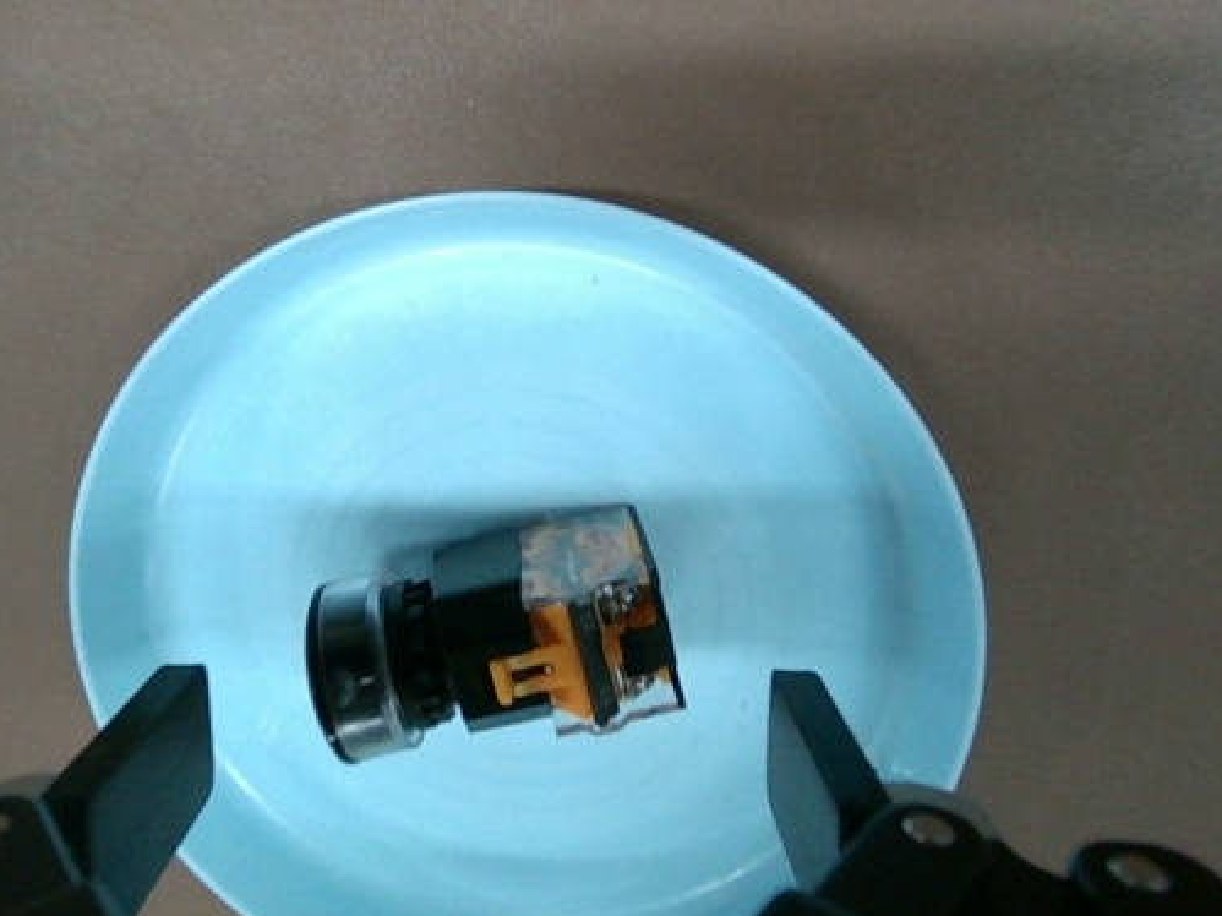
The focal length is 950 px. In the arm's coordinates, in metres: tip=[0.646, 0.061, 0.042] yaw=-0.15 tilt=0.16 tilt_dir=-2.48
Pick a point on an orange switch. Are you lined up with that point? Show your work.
Orange switch: at (505, 633)
Going straight down, the gripper lands at: (496, 700)
Offset right in the picture ≈ 0.002 m
Offset up in the picture ≈ 0.012 m
Picture right, in the arm's axes = (cos(yaw), sin(yaw)) = (cos(-0.15), sin(-0.15)) = (0.989, -0.149)
Picture up, in the arm's axes = (-sin(yaw), cos(yaw)) = (0.149, 0.989)
Move = offset right · picture right + offset up · picture up = 0.002 · (0.989, -0.149) + 0.012 · (0.149, 0.989) = (0.004, 0.012) m
Goal = tip + move = (0.646, 0.061) + (0.004, 0.012) = (0.650, 0.073) m
Distance to move = √(0.004² + 0.012²) = 0.013 m
Lined up (within 0.02 m)? 0.013 < 0.02, so yes
